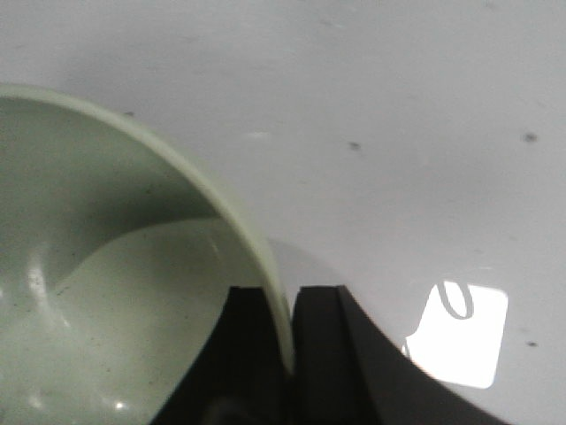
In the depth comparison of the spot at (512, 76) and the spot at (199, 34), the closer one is the spot at (512, 76).
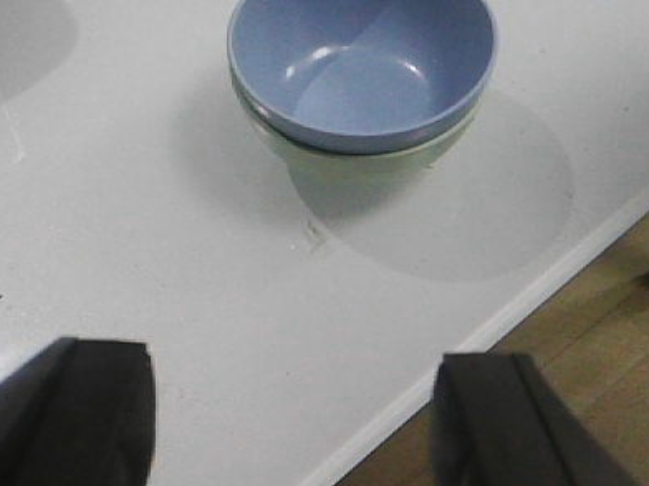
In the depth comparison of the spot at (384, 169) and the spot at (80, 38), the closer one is the spot at (384, 169).
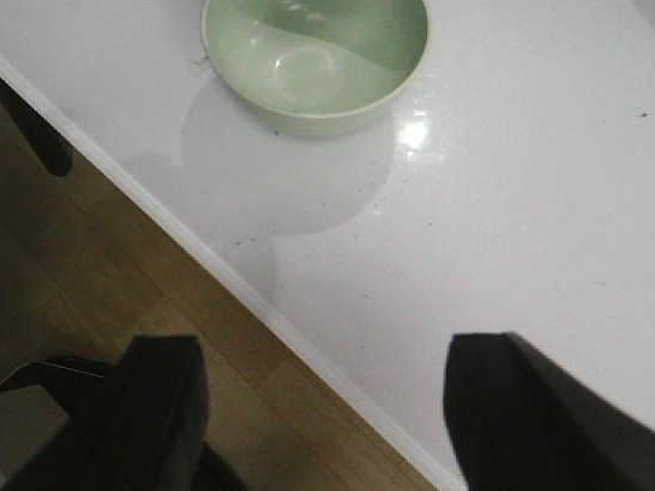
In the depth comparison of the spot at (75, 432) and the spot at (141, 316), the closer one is the spot at (75, 432).
